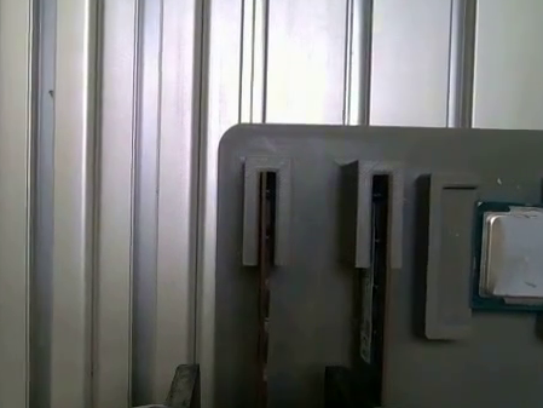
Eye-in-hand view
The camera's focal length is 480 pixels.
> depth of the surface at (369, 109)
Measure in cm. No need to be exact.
The camera is 18 cm from the surface at (369, 109).
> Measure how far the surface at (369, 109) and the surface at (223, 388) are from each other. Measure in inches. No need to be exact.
They're about 5 in apart.
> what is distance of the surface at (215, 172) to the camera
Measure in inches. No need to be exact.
Somewhere near 7 in.
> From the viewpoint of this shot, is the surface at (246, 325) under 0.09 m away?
no
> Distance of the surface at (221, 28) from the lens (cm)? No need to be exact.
It's about 18 cm away.
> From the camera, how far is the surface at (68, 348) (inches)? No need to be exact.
It's about 7 in away.
